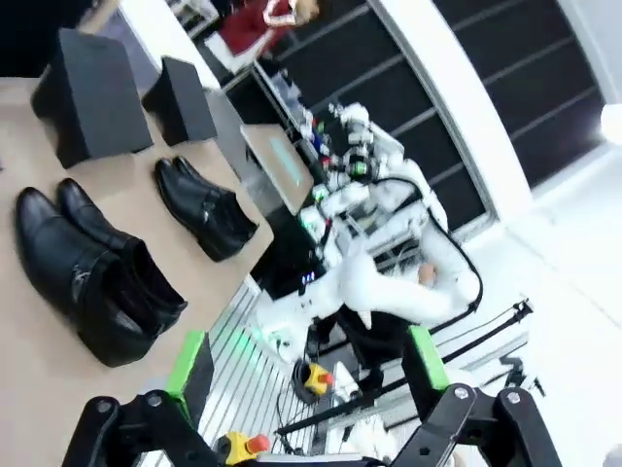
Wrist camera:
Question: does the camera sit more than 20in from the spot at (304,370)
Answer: yes

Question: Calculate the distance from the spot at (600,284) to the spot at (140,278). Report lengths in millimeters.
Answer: roughly 3236mm

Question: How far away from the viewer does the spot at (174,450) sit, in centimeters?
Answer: Somewhere near 7.9cm.

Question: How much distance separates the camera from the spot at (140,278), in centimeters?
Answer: Approximately 42.3cm.

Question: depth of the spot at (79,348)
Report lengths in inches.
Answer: The camera is 14.3in from the spot at (79,348).

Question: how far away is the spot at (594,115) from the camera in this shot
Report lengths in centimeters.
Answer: Close to 352.8cm.

